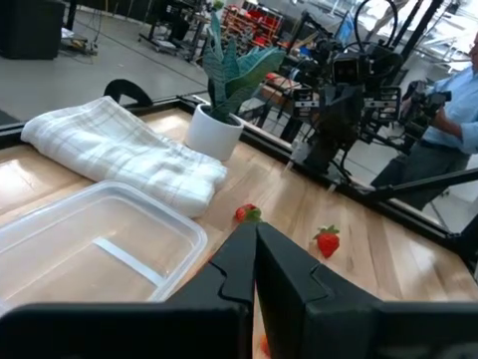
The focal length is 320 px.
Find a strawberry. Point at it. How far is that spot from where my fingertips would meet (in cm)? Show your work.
Where the fingertips would meet: pixel (260, 238), depth ≈ 11.0 cm
Strawberry: pixel (326, 238), depth ≈ 47.6 cm
Forward = object depth - fingertip depth = 47.6 - 11.0 = 36.6 cm
Right of the fingertips ≈ 13.1 cm
Down from the fingertips ≈ 6.4 cm
Total distance = sqrt(forward^2 + right^2 + down^2) = sqrt(36.6^2 + 13.1^2 + 6.4^2) = 39.4 cm
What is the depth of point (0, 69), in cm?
273.3
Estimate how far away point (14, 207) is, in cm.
31.9
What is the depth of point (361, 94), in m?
0.530
